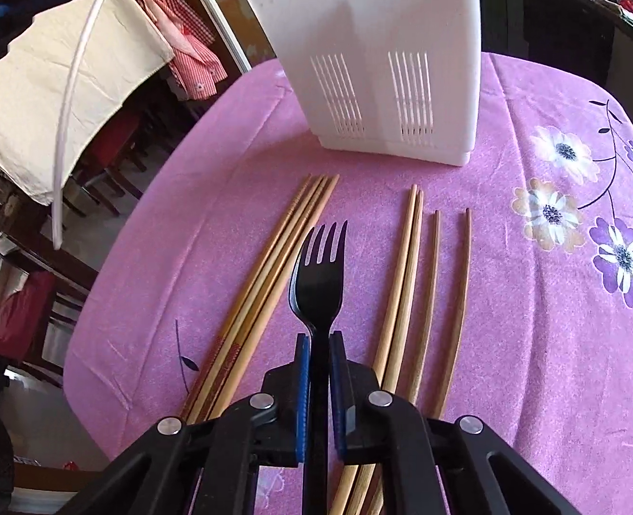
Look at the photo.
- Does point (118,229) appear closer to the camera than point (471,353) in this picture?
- nope
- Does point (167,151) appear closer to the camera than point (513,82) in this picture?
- nope
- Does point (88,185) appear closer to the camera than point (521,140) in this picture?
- nope
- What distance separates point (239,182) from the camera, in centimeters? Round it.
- From the viewpoint of this photo, point (239,182) is 27 centimeters away.
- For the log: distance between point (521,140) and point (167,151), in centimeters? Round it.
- Measured in 3D, the distance from point (521,140) to point (167,151) is 198 centimeters.
